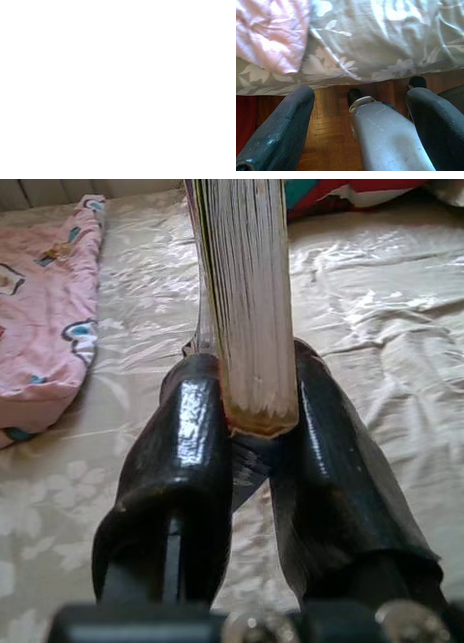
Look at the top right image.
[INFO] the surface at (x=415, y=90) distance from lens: 95 mm
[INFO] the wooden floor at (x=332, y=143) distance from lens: 649 mm
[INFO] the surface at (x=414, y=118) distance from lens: 92 mm
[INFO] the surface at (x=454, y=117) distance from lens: 63 mm
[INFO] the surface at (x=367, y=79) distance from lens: 271 mm
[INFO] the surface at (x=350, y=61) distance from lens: 218 mm
